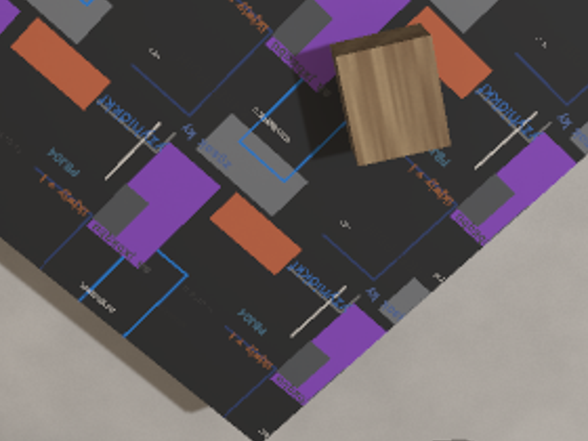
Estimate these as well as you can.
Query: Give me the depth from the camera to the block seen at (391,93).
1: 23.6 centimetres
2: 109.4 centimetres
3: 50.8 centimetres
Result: 1
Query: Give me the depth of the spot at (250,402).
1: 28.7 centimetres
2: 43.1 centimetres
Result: 1
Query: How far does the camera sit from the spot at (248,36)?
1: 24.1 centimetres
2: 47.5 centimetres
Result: 1
